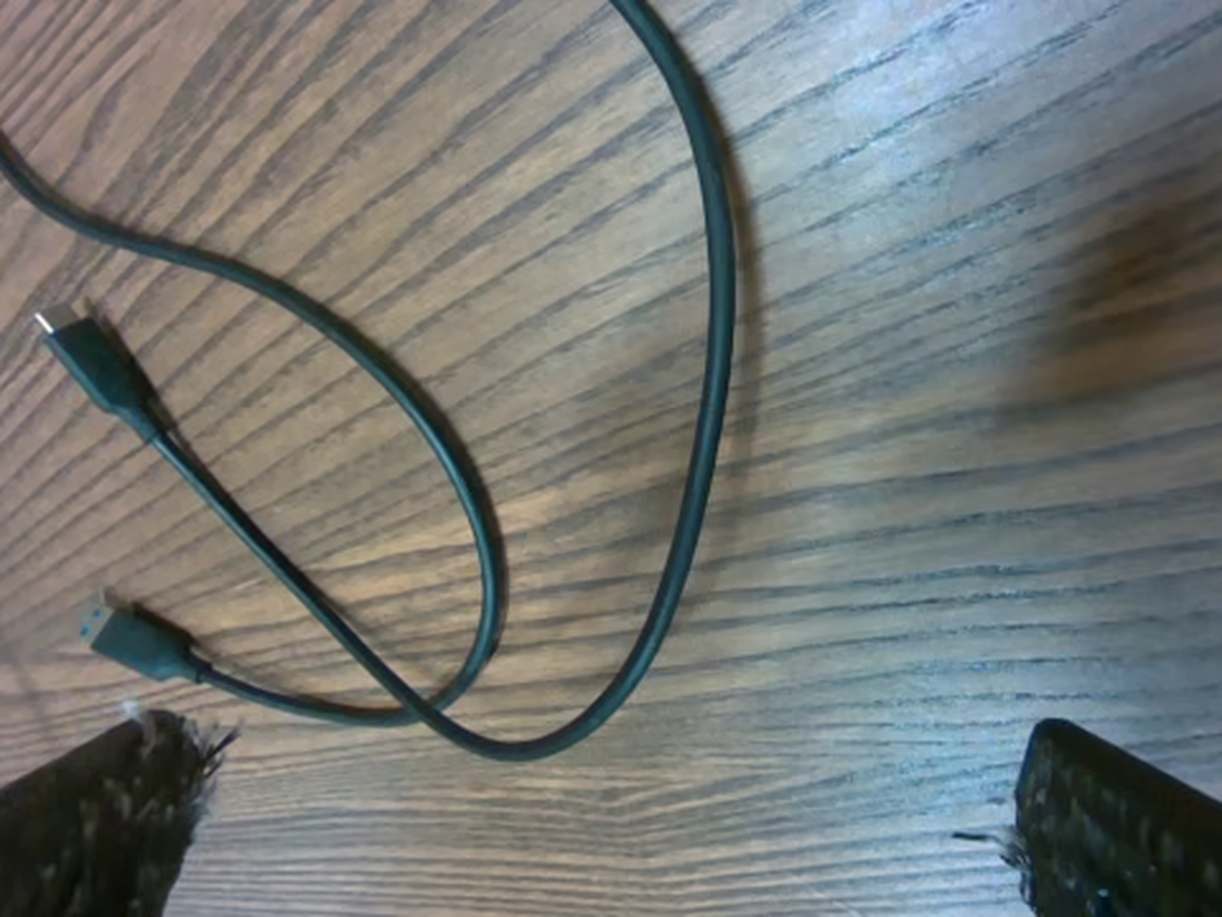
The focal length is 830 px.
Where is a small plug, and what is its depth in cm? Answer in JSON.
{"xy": [128, 635], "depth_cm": 24.1}
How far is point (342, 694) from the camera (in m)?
0.223
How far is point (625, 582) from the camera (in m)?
0.171
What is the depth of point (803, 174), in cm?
13.1
